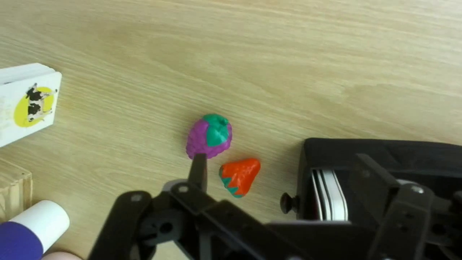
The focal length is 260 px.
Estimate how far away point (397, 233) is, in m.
0.081
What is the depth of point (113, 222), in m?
0.092
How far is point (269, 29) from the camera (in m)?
0.274
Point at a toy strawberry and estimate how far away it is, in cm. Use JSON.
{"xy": [240, 176], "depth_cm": 31.0}
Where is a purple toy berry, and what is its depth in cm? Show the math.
Position in the image: (199, 141)
Opposite edges: (208, 113), (209, 158)
Span in the image = √((209 − 208)² + (158 − 113)²) = 45 px
Actual span ≈ 5.2 cm
Depth = focal length × actual span / span in the image = 260 × 5.2 / 45 = 30.0 cm
